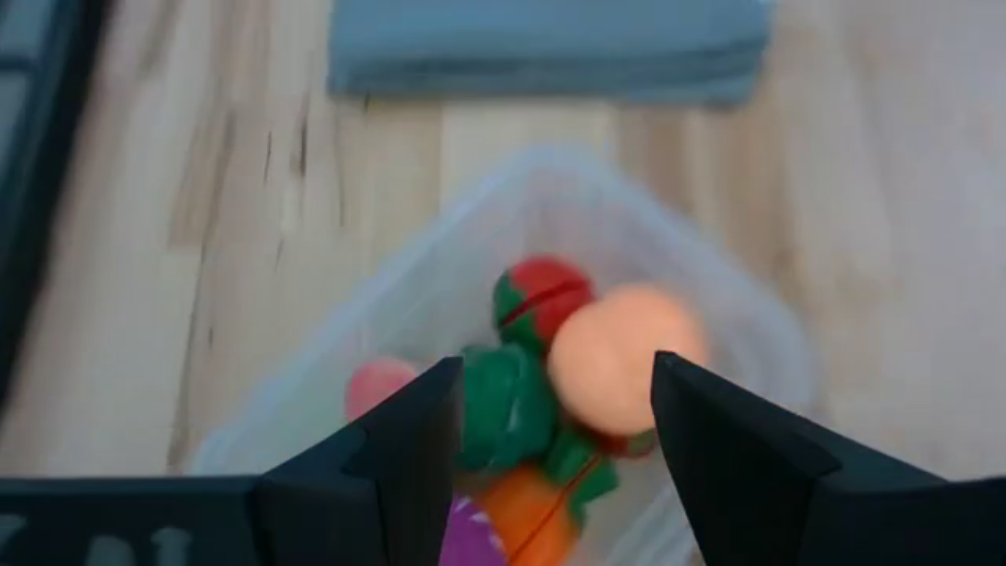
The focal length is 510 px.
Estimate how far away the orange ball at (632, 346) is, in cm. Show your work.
Physical size ≈ 5.3 cm
Endpoints: (573, 416), (675, 297)
Size in the image = √((675 - 573)² + (416 - 297)²) = 157 px
Depth = focal length · physical size / size in the image = 510 · 5.3 / 157 = 17.2 cm
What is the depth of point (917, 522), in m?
0.044
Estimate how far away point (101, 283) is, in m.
0.281
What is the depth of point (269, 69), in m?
0.312
